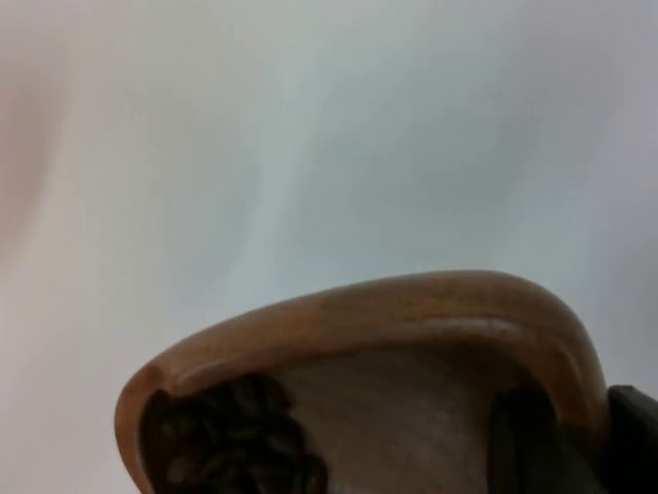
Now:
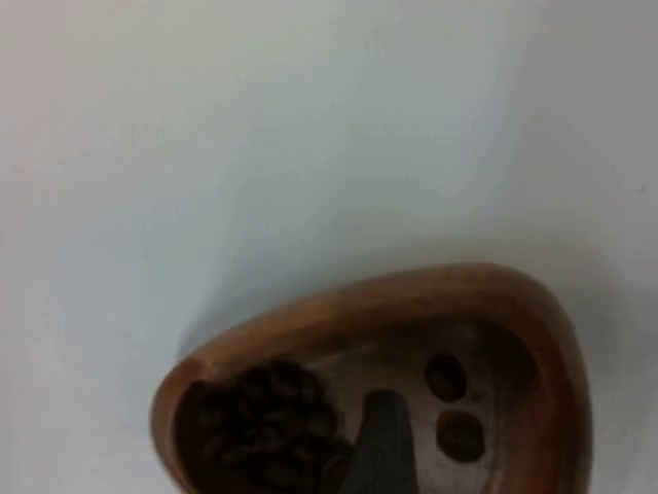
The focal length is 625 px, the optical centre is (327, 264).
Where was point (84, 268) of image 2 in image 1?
[272, 233]
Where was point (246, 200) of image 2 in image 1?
[365, 202]
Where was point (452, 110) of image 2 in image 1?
[479, 164]
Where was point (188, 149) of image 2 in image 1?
[337, 174]
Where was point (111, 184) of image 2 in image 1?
[292, 189]
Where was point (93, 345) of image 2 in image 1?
[271, 275]
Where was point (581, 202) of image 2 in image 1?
[543, 215]
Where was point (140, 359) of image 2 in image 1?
[297, 285]
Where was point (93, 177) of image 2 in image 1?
[283, 185]
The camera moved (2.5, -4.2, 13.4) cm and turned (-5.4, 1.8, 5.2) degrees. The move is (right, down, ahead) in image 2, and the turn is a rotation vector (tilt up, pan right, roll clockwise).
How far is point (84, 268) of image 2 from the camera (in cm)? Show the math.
Same point in image 1: (272, 233)
Lens distortion: small
Without the rotation = (272, 233) rotated by (5.4, -1.8, -5.2) degrees = (246, 179)
Parallax in x = 246 - 84 = 162 px
Pixels from centre = 246 - 327 = -81 px
Depth = (focal length * move right - pixels from centre * move ahead) / parallax = (625 * 2.5 - (-81) * 13.4) / 162 = (1562.5 - (-1085.4)) / 162 = 2647.9 / 162 = 16.3 cm
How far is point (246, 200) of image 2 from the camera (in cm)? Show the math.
Same point in image 1: (365, 202)
Lens distortion: small
Without the rotation = (365, 202) rotated by (5.4, -1.8, -5.2) degrees = (337, 140)
Parallax in x = 337 - 246 = 91 px
Pixels from centre = 337 - 327 = 10 px
Depth = (focal length * move right - pixels from centre * move ahead) / parallax = (625 * 2.5 - 10 * 13.4) / 91 = (1562.5 - 134) / 91 = 1428.5 / 91 = 15.7 cm
